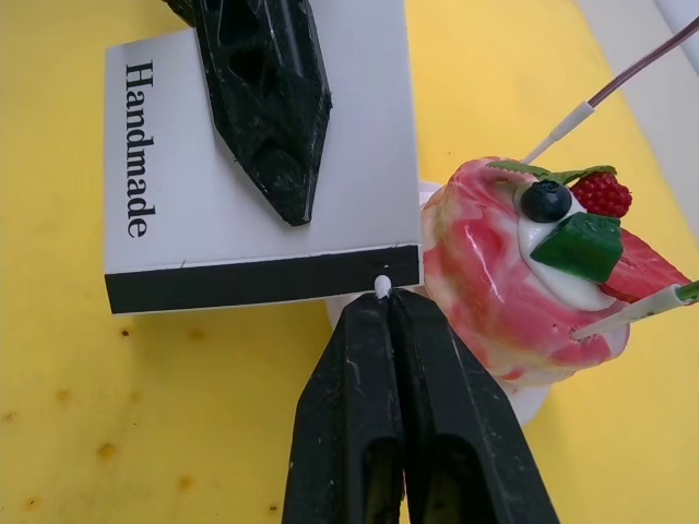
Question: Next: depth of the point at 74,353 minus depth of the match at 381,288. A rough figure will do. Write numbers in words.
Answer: one inch

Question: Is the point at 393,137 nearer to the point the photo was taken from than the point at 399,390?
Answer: no

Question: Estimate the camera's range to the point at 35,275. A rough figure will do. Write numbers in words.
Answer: five inches

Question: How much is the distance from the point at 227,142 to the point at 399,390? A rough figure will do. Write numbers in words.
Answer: three inches

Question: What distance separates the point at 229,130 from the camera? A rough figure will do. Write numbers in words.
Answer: four inches

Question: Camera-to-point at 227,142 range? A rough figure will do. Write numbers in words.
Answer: four inches

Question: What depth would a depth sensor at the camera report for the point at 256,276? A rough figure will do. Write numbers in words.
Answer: four inches

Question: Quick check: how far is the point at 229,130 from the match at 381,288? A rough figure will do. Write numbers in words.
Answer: two inches

